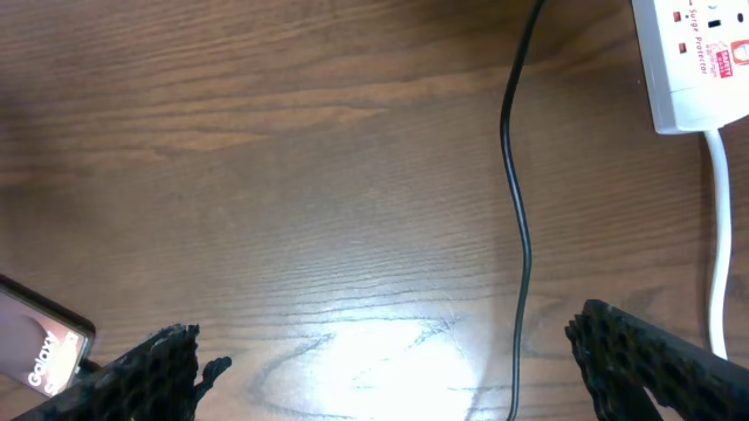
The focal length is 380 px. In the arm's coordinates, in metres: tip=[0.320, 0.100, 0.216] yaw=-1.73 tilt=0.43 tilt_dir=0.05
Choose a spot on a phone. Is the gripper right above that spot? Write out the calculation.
Phone: pixel (48, 333)
Spot straight below the gripper: (397, 247)
Offset right in the picture ≈ -0.318 m
Offset up in the picture ≈ -0.086 m
Picture right, in the arm's axes = (cos(yaw), sin(yaw)) = (cos(-1.73), sin(-1.73)) = (-0.159, -0.987)
Picture up, in the arm's axes = (-sin(yaw), cos(yaw)) = (0.987, -0.159)
Move = offset right × picture right + offset up × picture up = -0.318 × (-0.159, -0.987) + (-0.086) × (0.987, -0.159) = (-0.034, 0.328) m
Goal = tip + move = (0.320, 0.100) + (-0.034, 0.328) = (0.286, 0.428) m
Distance to move = √((-0.034)² + 0.328²) = 0.330 m
Lined up (within 0.02 m)? 0.330 ≥ 0.02, so no
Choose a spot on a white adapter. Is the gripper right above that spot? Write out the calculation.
White adapter: pixel (693, 30)
Spot straight below the gripper: (397, 247)
Offset right in the picture ≈ 0.207 m
Offset up in the picture ≈ 0.158 m
Picture right, in the arm's axes = (cos(yaw), sin(yaw)) = (cos(-1.73), sin(-1.73)) = (-0.159, -0.987)
Picture up, in the arm's axes = (-sin(yaw), cos(yaw)) = (0.987, -0.159)
Move = offset right × picture right + offset up × picture up = 0.207 × (-0.159, -0.987) + 0.158 × (0.987, -0.159) = (0.123, -0.229) m
Goal = tip + move = (0.320, 0.100) + (0.123, -0.229) = (0.443, -0.129) m
Distance to move = √(0.123² + (-0.229)²) = 0.260 m
Lined up (within 0.02 m)? 0.260 ≥ 0.02, so no
